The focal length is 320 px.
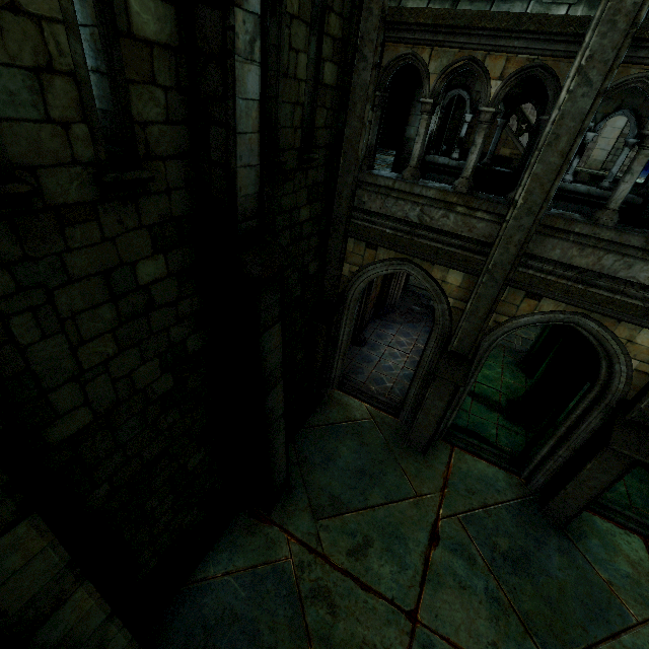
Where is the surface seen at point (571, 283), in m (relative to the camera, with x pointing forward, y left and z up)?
(5.38, -4.10, 0.68)

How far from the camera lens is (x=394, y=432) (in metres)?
8.70

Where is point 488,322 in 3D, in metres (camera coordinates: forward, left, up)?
(6.25, -3.15, 0.03)

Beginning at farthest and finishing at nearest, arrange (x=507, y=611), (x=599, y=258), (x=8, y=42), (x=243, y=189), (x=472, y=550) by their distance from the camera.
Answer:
(x=472, y=550) → (x=507, y=611) → (x=599, y=258) → (x=243, y=189) → (x=8, y=42)

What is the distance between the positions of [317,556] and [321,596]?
0.61 metres

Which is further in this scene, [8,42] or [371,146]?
[371,146]

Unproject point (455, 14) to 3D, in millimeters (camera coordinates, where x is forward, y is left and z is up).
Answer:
(4625, -1872, 4415)

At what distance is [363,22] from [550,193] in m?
3.92

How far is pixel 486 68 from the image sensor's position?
4.90 m

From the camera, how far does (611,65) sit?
4074mm

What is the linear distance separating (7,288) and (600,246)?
7.24 meters

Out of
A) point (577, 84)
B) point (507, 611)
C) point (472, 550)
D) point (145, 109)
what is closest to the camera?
point (145, 109)

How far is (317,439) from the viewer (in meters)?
8.20

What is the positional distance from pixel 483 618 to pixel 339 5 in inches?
398

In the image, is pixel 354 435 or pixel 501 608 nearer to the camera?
pixel 501 608

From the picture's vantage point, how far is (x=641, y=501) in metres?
8.13

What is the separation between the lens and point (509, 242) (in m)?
5.50

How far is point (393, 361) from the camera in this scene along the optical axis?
11.5 m

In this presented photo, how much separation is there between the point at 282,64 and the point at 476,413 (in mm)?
9835

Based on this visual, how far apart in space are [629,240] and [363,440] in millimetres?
6541

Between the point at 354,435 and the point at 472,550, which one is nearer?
the point at 472,550

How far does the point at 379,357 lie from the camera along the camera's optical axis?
38.0 feet

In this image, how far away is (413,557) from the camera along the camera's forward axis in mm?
6301
